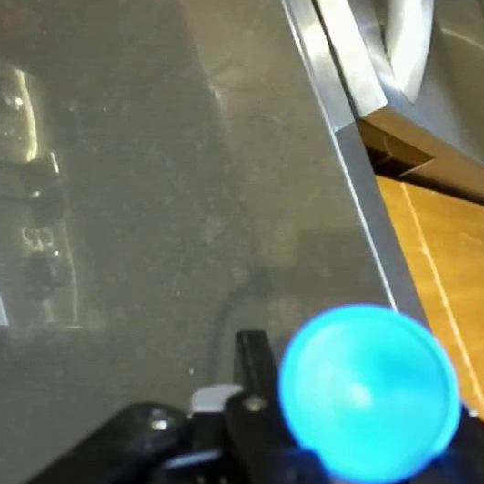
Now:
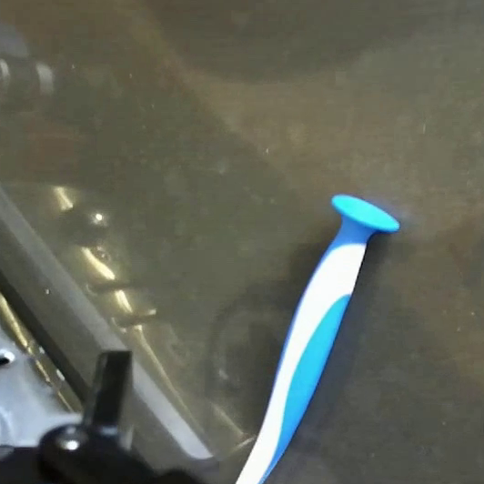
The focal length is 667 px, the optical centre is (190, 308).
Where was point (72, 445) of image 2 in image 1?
on the gripper
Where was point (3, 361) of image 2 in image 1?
out of view
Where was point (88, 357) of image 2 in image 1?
out of view
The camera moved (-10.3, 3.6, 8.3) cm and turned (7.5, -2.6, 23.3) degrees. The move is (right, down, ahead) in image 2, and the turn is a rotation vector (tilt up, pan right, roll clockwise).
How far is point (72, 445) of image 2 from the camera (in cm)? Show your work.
Match in image 1: it moves with the camera, so can't triangulate
Depth ≈ 11.3 cm
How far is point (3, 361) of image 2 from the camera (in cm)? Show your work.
Match in image 1: out of view, so can't triangulate
Depth ≈ 39.6 cm
